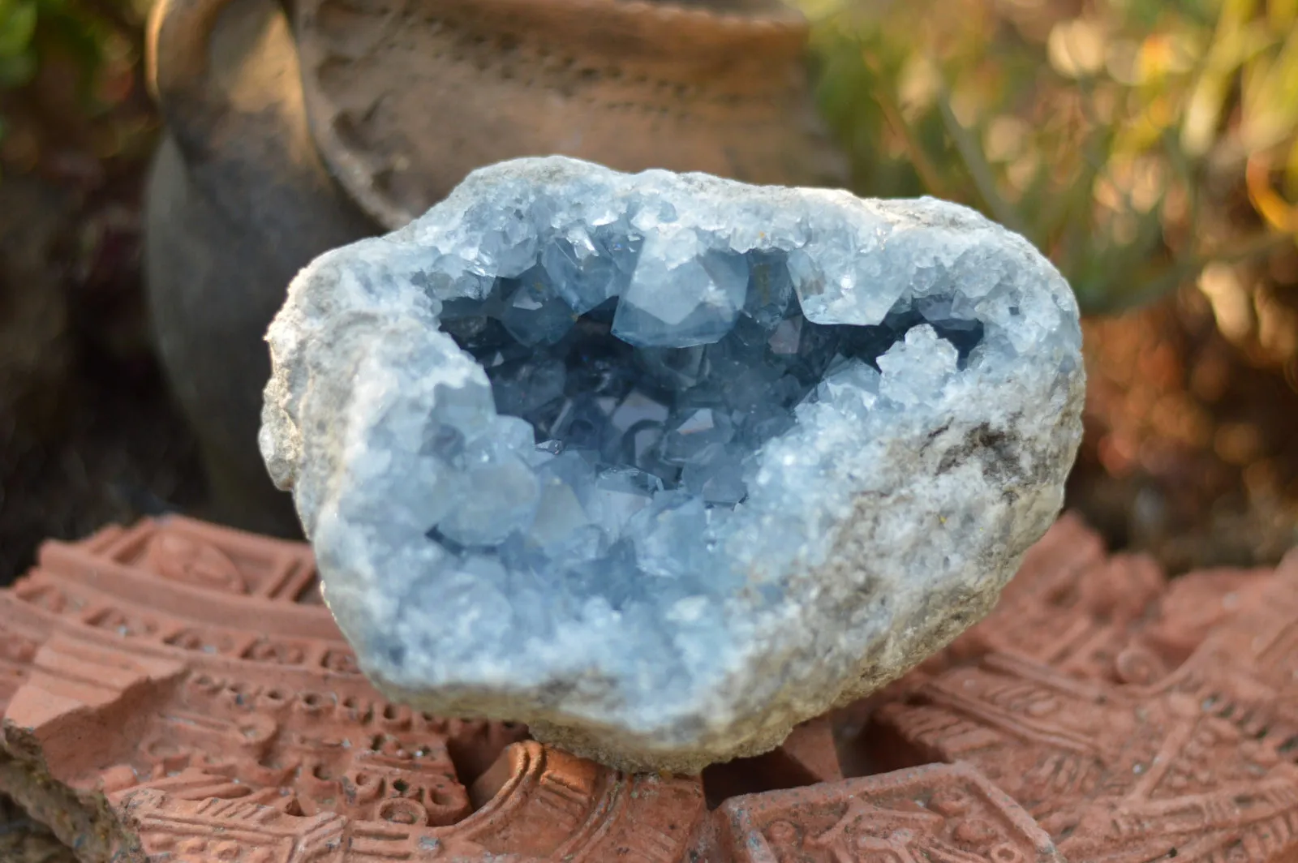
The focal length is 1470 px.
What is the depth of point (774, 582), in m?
0.25
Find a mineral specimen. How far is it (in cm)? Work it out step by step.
Position in the image: (670, 449)
Opposite edges: (274, 475), (1079, 417)
Size in pixels = √((1079 - 274)² + (475 - 417)²) = 807 px
Real size ≈ 14.5 cm
Distance from the camera = focal length · real size / size in pixels = 1470 · 14.5 / 807 = 26.4 cm
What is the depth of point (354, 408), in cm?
24.9
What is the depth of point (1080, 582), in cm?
41.9
